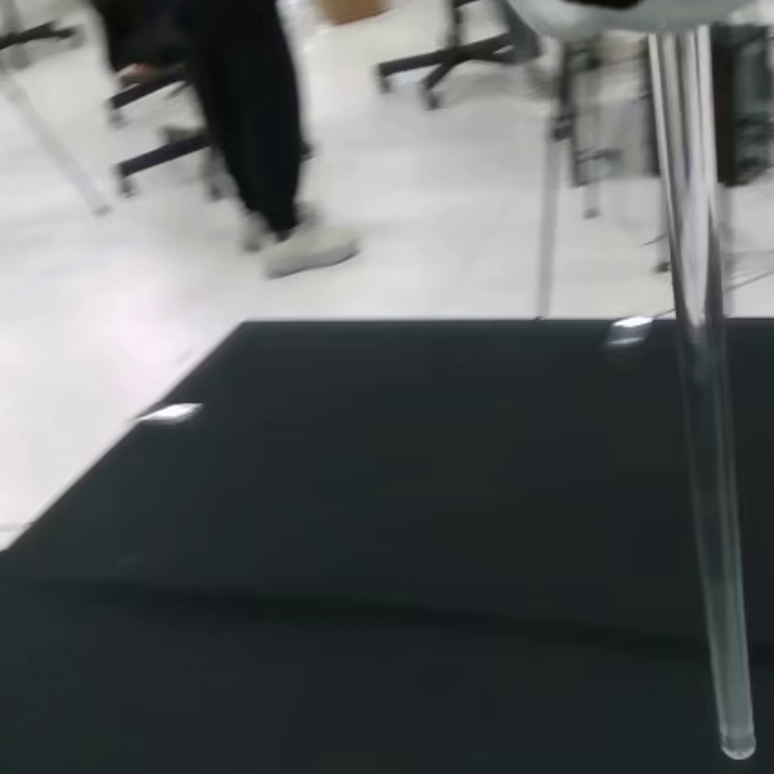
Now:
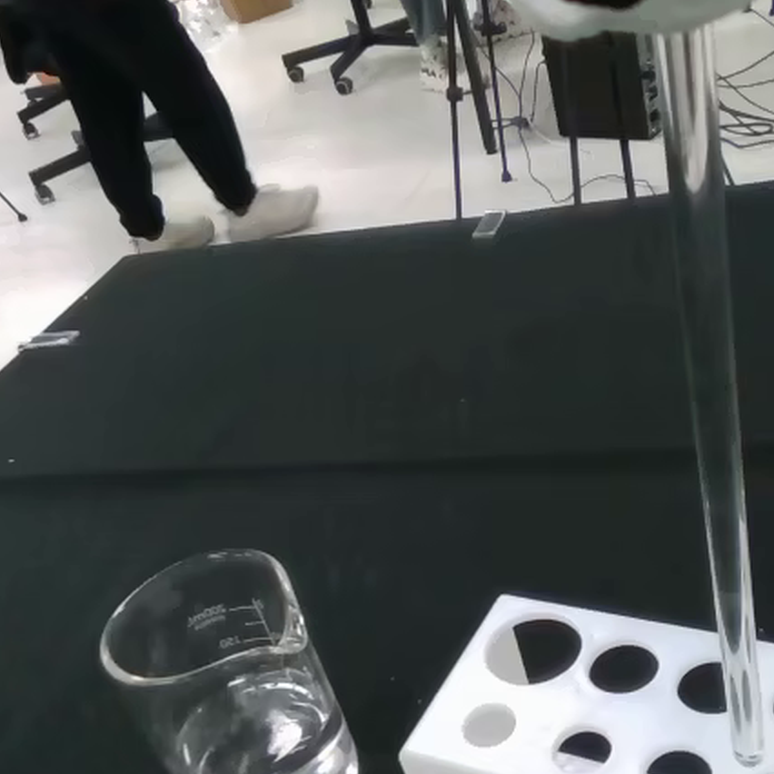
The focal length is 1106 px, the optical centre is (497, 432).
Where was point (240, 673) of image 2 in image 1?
out of view
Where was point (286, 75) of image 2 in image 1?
[375, 84]
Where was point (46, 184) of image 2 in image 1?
[132, 177]
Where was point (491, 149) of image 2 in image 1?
[576, 183]
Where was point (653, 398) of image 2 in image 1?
out of view
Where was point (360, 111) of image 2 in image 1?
[448, 130]
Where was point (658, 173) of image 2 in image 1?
[751, 223]
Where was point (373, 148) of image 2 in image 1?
[459, 169]
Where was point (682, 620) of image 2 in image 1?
out of view
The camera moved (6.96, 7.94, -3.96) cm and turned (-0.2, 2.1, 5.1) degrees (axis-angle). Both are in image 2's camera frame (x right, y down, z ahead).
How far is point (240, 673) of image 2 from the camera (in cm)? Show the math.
Same point in image 1: out of view, so can't triangulate
Estimated depth: about 37.9 cm
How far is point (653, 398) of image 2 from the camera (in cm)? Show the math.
Same point in image 1: out of view, so can't triangulate
Estimated depth: about 62.5 cm
